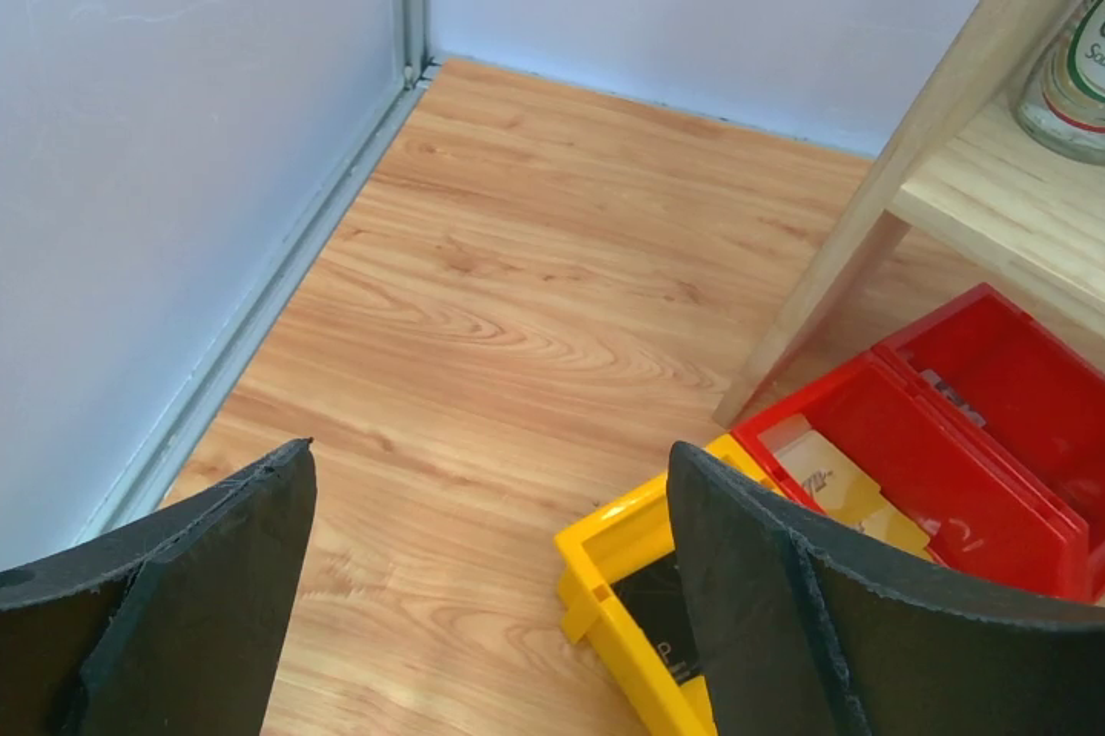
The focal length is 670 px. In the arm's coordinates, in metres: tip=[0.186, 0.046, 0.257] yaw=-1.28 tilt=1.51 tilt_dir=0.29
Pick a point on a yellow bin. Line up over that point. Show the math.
Yellow bin: pixel (617, 540)
Where the gripper would land: (463, 681)
Gap right in the picture ≈ 0.079 m
Gap up in the picture ≈ 0.063 m
Picture right, in the arm's axes = (cos(yaw), sin(yaw)) = (cos(-1.28), sin(-1.28)) = (0.287, -0.958)
Picture up, in the arm's axes = (-sin(yaw), cos(yaw)) = (0.958, 0.287)
Move = gap right × picture right + gap up × picture up = 0.079 × (0.287, -0.958) + 0.063 × (0.958, 0.287) = (0.083, -0.058) m
New position = tip + move = (0.186, 0.046) + (0.083, -0.058) = (0.269, -0.012) m
Length of the move = √(0.083² + (-0.058)²) = 0.101 m
Lined up to begin with (within 0.02 m)? 0.101 ≥ 0.02, so no
